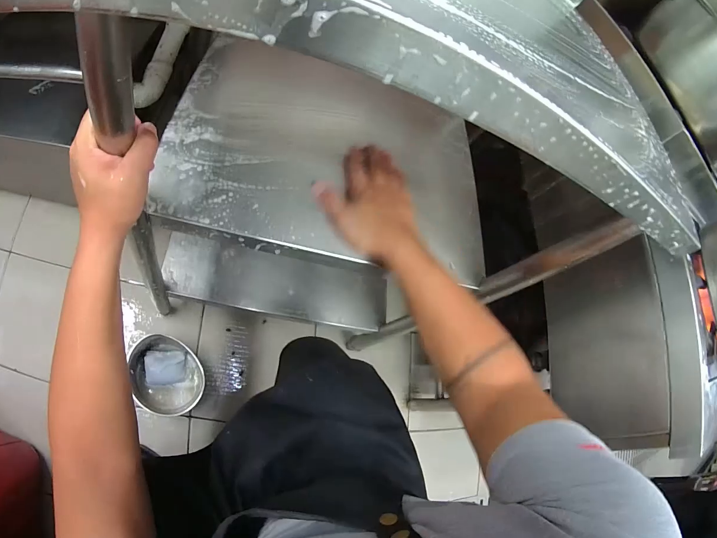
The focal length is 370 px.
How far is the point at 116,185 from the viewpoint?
0.807ft

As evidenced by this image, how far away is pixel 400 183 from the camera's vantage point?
1.634ft

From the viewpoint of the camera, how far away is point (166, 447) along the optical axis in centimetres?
73.2

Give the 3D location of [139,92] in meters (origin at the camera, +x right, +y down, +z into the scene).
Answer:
(-0.475, -0.381, 0.620)

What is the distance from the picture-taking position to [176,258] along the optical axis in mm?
687

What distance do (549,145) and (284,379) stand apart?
1.875 feet

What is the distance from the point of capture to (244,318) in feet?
3.004

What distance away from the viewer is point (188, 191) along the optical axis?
15.73 inches

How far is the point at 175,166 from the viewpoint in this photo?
405 mm

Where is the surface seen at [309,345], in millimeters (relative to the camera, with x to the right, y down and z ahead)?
(-97, 152, 707)

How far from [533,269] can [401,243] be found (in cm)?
18.8

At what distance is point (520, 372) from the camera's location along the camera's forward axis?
13.78 inches

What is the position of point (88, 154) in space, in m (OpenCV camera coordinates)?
(-0.222, -0.093, 0.229)

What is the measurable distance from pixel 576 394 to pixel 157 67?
3.321ft

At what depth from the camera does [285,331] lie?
900 millimetres

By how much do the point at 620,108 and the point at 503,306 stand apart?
2.625 feet
